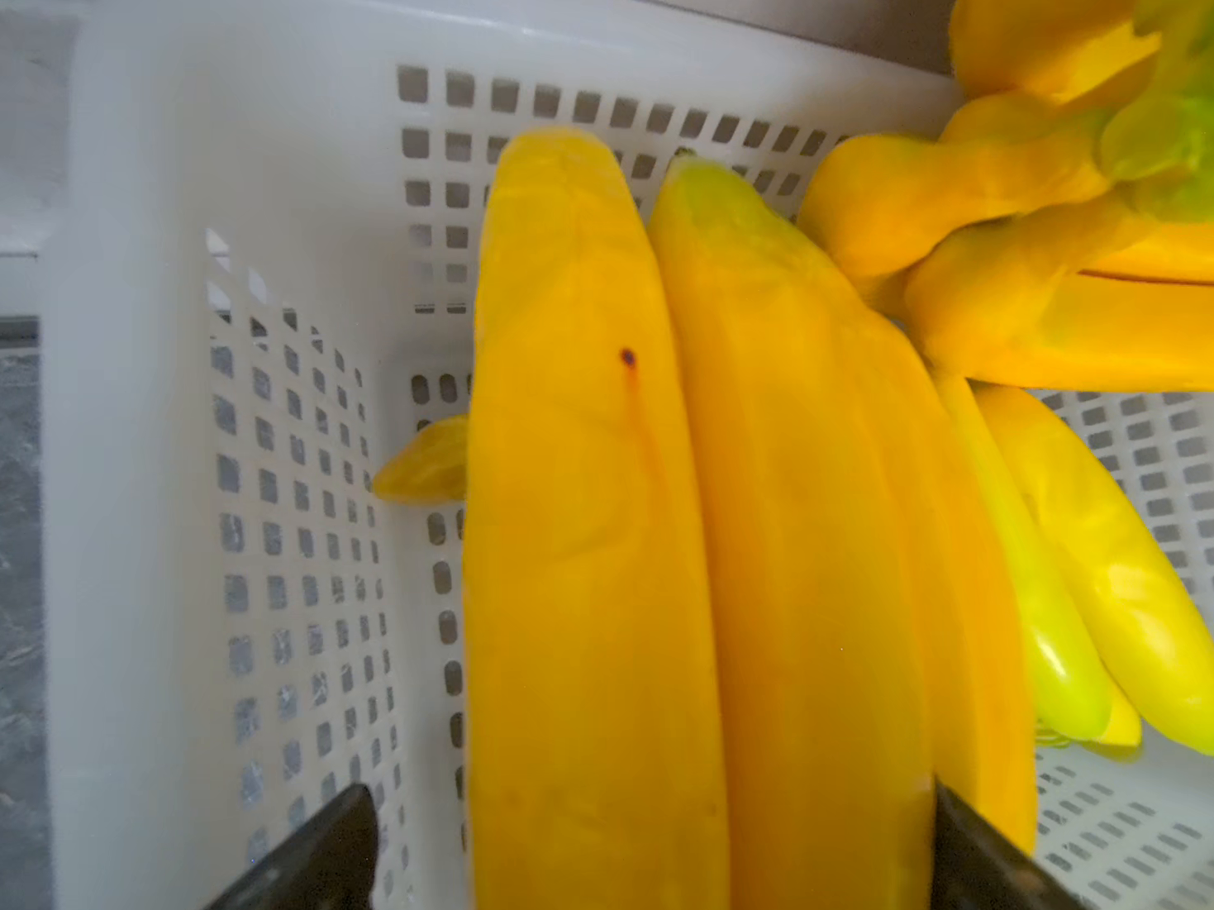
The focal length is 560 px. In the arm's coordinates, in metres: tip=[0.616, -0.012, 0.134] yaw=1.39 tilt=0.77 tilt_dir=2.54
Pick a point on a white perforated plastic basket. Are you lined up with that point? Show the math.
White perforated plastic basket: at (142, 512)
Where the gripper would land, going straight down: (660, 810)
Offset right in the image ≈ -0.081 m
Offset up in the image ≈ 0.043 m
Image right, in the arm's axes = (cos(yaw), sin(yaw)) = (cos(1.39), sin(1.39)) = (0.180, 0.984)
Image up, in the arm's axes = (-sin(yaw), cos(yaw)) = (-0.984, 0.180)
Move = offset right × image right + offset up × image up = -0.081 × (0.180, 0.984) + 0.043 × (-0.984, 0.180) = (-0.057, -0.072) m
Goal = tip + move = (0.616, -0.012) + (-0.057, -0.072) = (0.559, -0.084) m
Distance to move = √((-0.057)² + (-0.072)²) = 0.092 m
Lined up (within 0.02 m)? 0.092 ≥ 0.02, so no
